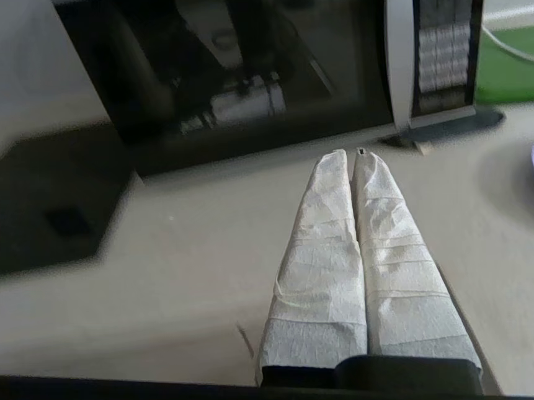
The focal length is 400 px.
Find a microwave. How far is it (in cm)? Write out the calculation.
Position in the image: (250, 59)
Endpoints: (85, 69), (475, 69)
Span in the image = 475 − 85 = 390 px
Actual span ≈ 48.5 cm
Depth = focal length × actual span / span in the image = 400 × 48.5 / 390 = 49.7 cm
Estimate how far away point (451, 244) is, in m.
0.423
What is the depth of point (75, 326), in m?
0.414
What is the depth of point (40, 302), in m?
0.449
